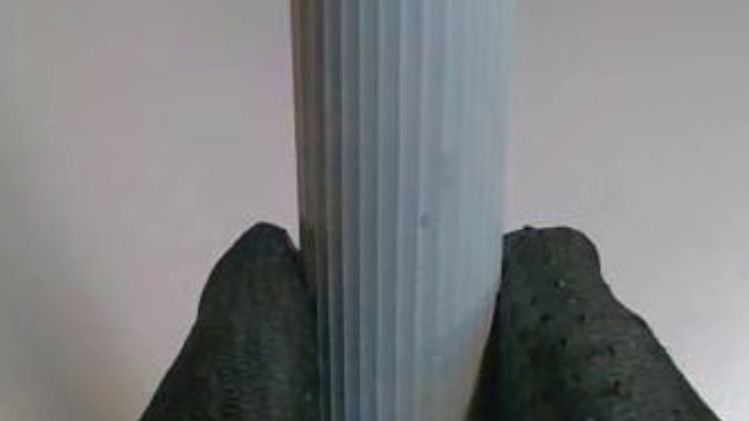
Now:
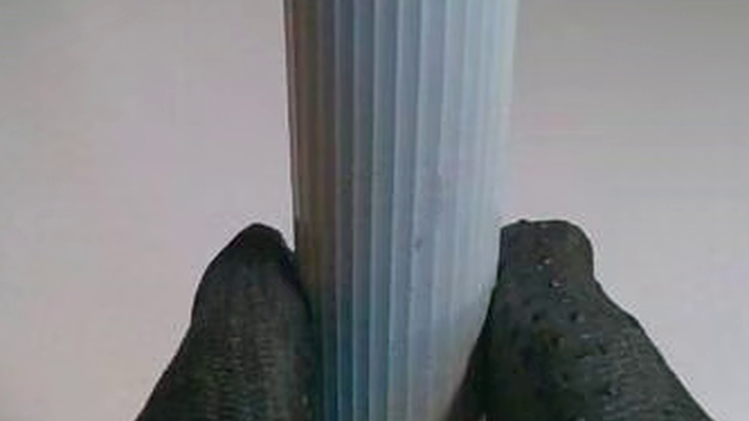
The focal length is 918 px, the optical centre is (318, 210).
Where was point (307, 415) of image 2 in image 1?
on the gripper
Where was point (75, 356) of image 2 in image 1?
out of view
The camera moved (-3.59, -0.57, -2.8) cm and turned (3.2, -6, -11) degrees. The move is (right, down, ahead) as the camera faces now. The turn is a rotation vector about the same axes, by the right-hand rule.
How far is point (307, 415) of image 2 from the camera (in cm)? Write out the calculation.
Match in image 1: it moves with the camera, so can't triangulate
Depth by eye ≈ 7.7 cm
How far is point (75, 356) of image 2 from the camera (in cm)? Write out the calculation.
Match in image 1: out of view, so can't triangulate
Depth by eye ≈ 28.1 cm
